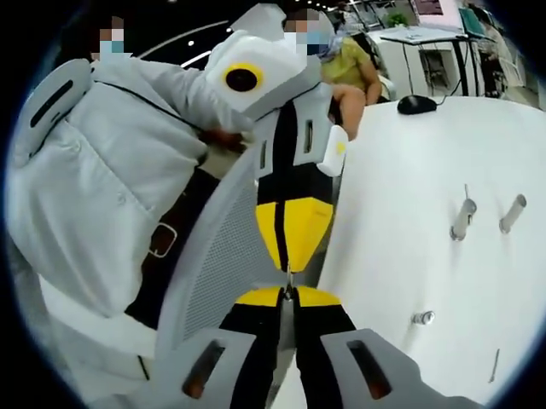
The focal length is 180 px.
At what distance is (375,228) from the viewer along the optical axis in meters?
0.234

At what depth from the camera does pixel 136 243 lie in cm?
14.5

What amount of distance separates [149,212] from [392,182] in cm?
34.2

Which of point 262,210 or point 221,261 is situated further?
point 221,261

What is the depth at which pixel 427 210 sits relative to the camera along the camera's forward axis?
0.195m

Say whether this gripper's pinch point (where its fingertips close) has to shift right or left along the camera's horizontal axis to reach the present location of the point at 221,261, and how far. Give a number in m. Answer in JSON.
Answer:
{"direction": "left", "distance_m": 0.085}

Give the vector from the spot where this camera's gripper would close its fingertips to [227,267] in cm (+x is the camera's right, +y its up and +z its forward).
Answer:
(-7.7, -2.0, 10.3)

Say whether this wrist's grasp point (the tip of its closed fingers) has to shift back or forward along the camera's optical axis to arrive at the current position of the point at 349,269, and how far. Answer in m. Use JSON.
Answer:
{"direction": "forward", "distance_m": 0.098}

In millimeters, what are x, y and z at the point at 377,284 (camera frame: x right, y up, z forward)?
(121, -96, 189)

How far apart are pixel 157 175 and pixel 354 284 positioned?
28.0 cm

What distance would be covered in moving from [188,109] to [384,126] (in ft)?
1.337

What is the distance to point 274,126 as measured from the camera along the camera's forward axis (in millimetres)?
139

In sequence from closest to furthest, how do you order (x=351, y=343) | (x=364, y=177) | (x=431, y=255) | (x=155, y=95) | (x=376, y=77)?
1. (x=351, y=343)
2. (x=431, y=255)
3. (x=155, y=95)
4. (x=364, y=177)
5. (x=376, y=77)

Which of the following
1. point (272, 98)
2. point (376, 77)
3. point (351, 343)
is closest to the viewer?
point (351, 343)

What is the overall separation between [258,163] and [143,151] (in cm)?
15.4

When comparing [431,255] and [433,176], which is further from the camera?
[433,176]

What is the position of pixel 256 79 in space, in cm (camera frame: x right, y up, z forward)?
(-1.7, 8.8, 10.0)

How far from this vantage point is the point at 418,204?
0.210 m

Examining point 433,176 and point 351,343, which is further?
point 433,176

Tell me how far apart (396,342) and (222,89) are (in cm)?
30.0

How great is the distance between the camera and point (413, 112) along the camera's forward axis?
0.963 feet

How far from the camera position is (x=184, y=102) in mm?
244

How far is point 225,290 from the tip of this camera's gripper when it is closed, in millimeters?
130

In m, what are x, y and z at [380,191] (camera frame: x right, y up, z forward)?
(0.161, 0.027, 0.262)

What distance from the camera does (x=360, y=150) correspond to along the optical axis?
0.340m

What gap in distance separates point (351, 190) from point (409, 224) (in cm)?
12.1

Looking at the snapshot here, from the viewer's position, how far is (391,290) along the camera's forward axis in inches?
6.82
